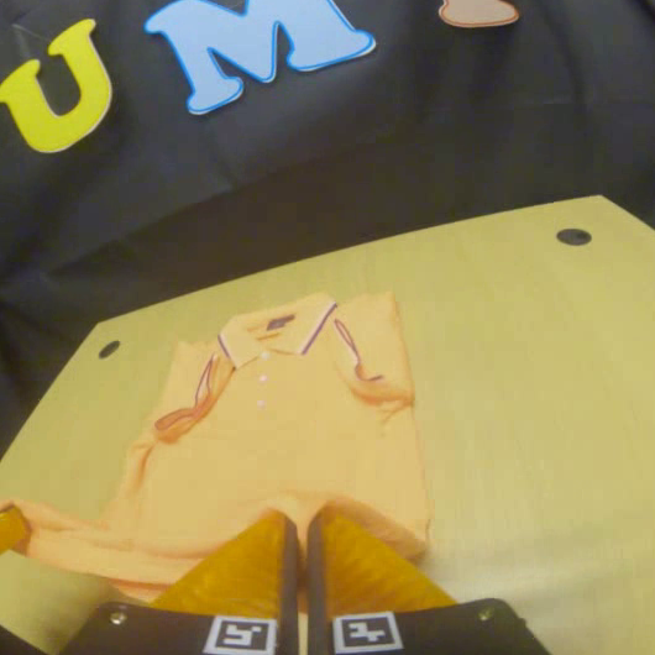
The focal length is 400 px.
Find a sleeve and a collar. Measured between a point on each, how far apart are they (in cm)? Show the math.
Sleeve: pixel (365, 323), depth ≈ 45.2 cm
Collar: pixel (277, 329), depth ≈ 52.1 cm
Gap across the image ≈ 10.5 cm
Depth gap = 52.1 - 45.2 = 6.9 cm
Straight-line distance = √(gap across the image² + depth gap²) = √(10.5² + 6.9²) = 12.6 cm
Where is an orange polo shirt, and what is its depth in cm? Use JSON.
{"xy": [282, 428], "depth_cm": 38.0}
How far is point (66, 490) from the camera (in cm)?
40.4
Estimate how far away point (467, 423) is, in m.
0.305
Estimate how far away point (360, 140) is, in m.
0.555
